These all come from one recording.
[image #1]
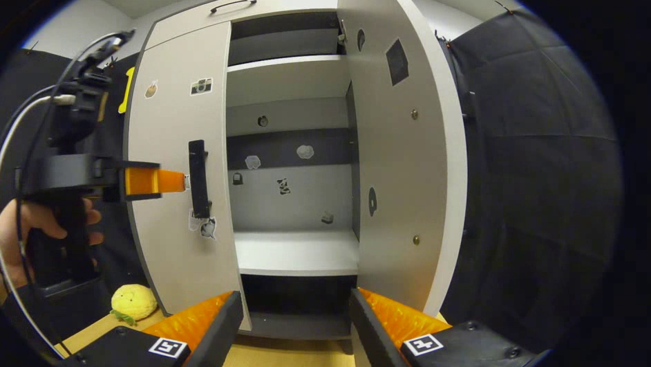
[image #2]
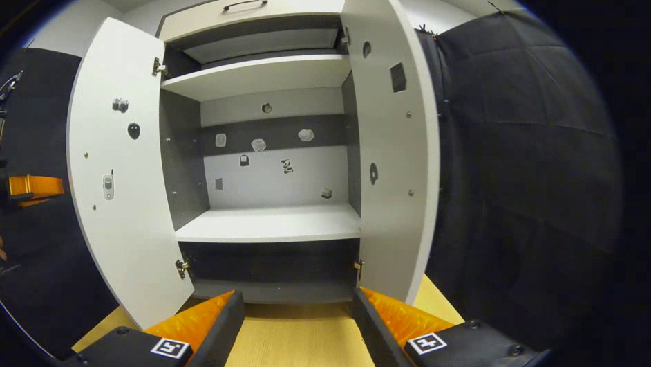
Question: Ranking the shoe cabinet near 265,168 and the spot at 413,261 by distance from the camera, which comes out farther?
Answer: The shoe cabinet near 265,168.

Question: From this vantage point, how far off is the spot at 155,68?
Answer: 35.2cm.

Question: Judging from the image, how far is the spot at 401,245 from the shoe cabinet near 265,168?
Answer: 55.3cm.

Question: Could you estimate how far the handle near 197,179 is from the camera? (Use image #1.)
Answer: 30.7cm.

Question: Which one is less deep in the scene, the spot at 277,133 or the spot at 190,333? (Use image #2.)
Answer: The spot at 190,333.

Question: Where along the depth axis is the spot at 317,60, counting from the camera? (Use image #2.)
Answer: 44.6cm.

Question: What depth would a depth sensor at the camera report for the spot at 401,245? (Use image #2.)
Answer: 26.5cm.

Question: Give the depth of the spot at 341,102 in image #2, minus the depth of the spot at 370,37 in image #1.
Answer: 48.7cm.

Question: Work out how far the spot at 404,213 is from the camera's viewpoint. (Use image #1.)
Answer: 17.3cm.

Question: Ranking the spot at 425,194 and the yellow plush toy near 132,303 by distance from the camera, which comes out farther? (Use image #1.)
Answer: The yellow plush toy near 132,303.

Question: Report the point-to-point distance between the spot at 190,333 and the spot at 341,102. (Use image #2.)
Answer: 73.4cm.

